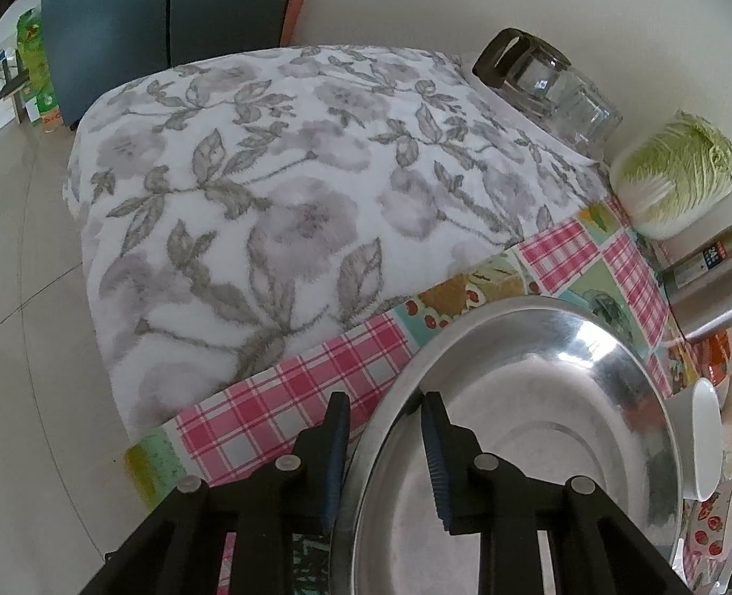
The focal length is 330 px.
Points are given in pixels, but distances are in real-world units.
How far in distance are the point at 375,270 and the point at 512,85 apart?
1.302 feet

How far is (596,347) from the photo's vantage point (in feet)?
0.495

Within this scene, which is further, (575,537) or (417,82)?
(417,82)

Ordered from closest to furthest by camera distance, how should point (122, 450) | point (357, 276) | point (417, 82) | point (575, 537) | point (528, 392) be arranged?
point (575, 537) < point (122, 450) < point (528, 392) < point (357, 276) < point (417, 82)

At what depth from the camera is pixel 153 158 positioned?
0.598 feet

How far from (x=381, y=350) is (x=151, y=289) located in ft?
0.420

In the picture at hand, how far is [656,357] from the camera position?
241 mm

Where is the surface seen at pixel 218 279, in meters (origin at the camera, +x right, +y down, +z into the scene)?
(-0.077, -0.010, 0.159)

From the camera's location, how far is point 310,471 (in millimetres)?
74

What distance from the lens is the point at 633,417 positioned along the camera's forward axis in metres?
0.144

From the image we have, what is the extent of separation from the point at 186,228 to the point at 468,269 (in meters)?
0.178

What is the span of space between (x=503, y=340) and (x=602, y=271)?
21.0cm

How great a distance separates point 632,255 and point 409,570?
40.7 centimetres

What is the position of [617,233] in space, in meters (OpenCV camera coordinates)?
(0.305, -0.085, 0.306)

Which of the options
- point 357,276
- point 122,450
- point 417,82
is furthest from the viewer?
point 417,82

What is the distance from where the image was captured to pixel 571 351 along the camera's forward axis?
156 millimetres

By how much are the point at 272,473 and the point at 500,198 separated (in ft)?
0.870

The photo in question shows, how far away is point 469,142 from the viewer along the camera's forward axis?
28.2cm

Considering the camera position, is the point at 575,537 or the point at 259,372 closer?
the point at 575,537

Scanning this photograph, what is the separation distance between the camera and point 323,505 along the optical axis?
6.3cm

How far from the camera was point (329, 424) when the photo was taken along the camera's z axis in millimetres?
94

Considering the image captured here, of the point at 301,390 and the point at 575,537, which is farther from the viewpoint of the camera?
the point at 301,390

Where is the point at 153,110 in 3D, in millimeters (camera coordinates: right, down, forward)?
(-186, -166, 204)
